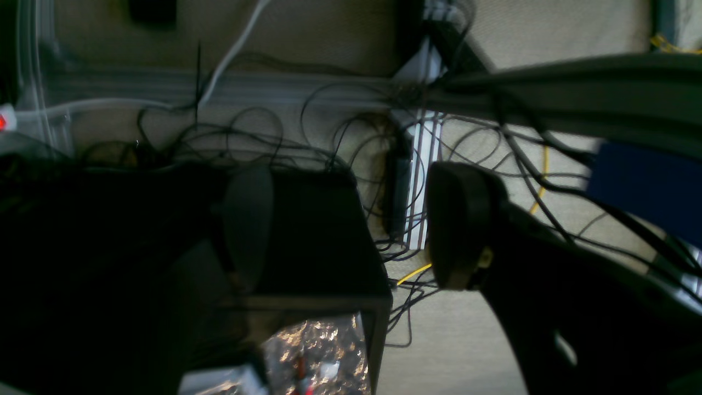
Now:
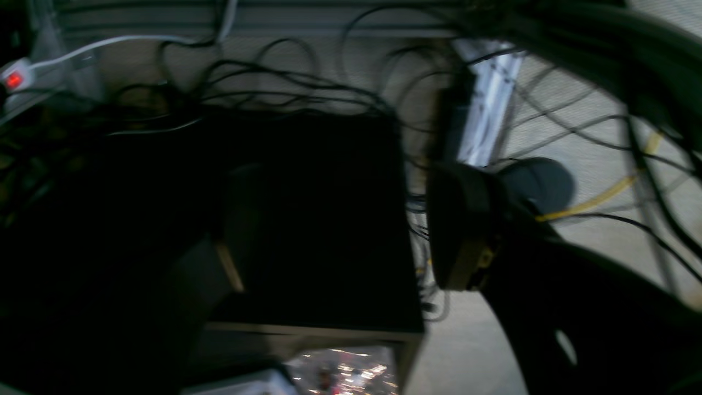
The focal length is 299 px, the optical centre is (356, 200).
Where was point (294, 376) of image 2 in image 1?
[268, 369]
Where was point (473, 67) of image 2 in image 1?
[406, 131]
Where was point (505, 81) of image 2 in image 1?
[433, 140]
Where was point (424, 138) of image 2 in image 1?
[375, 191]
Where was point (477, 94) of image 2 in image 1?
[413, 151]
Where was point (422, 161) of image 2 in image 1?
[375, 210]
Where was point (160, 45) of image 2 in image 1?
[141, 109]
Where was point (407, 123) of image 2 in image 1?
[360, 178]
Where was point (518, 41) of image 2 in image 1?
[436, 107]
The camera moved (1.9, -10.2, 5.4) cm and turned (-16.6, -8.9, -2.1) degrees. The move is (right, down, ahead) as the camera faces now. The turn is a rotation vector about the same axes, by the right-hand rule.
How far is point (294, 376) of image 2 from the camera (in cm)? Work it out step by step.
Match in image 1: (268, 369)
Lens distortion: small
Corrected for the turn = (268, 369) rotated by (16.6, 8.9, 2.1) degrees = (320, 263)
Parallax in y = 263 − 376 = -113 px
Pixels from centre = 263 − 200 = 63 px
Depth = (focal length × move down − pixels from centre × move ahead) / parallax = (299 × (-10.2) − 63 × 5.4) / (-113) = (-3049.8 − 340.2) / (-113) = -3390 / (-113) = 30.0 cm
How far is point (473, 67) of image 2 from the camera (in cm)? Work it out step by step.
Match in image 1: (406, 131)
Lens distortion: small
Corrected for the turn = (406, 131) rotated by (16.6, 8.9, 2.1) degrees = (470, 28)
Parallax in y = 28 − 67 = -39 px
Pixels from centre = 28 − 200 = -172 px
Depth = (focal length × move down − pixels from centre × move ahead) / parallax = (299 × (-10.2) − (-172) × 5.4) / (-39) = (-3049.8 − (-928.8)) / (-39) = -2121 / (-39) = 54.4 cm
